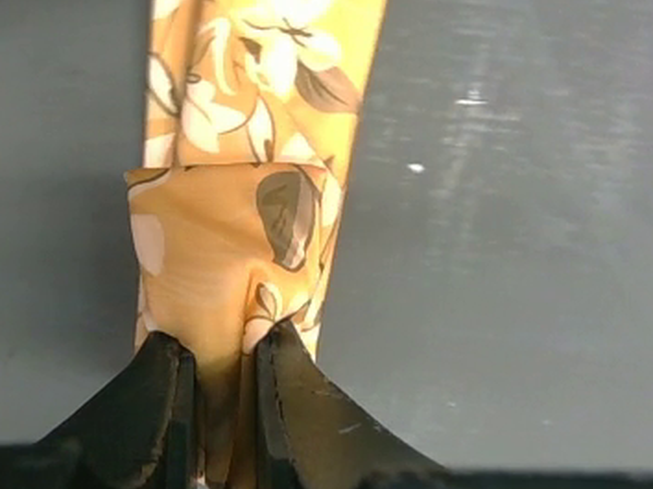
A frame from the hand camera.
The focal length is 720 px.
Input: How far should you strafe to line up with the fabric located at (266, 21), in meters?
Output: right by 0.006 metres
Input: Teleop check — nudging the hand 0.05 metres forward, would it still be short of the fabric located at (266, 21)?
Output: no
